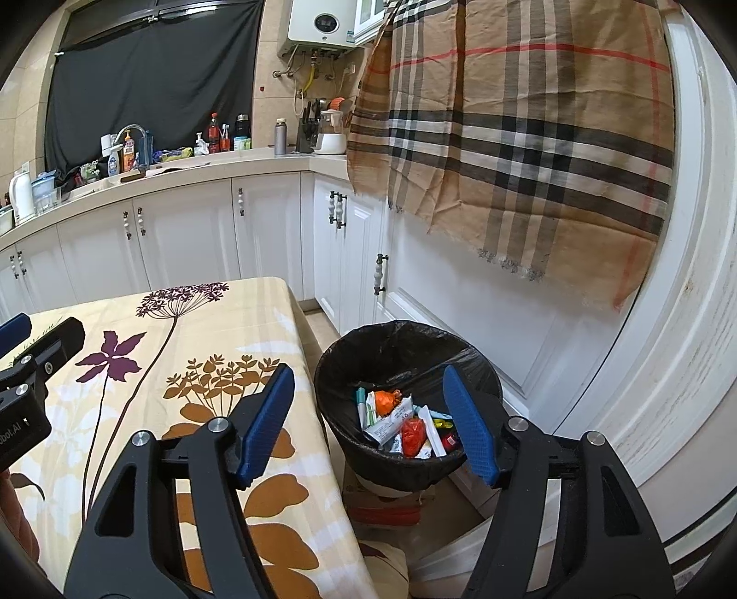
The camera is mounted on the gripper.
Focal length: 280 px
Which is further off, the spot at pixel [554, 276] or the spot at pixel [246, 82]? Reply in plain English. It would be the spot at pixel [246, 82].
The spot at pixel [404, 140]: more than 300 millimetres from the lens or not? (yes/no) Yes
Using depth, how far is the spot at pixel [227, 108] from the spot at pixel [449, 492]? Reply in plain English. Estimated: 2020 millimetres.
Please give distance of the spot at pixel [246, 82] from the spot at pixel [554, 276]. Reply in plain English. About 1771 millimetres apart.
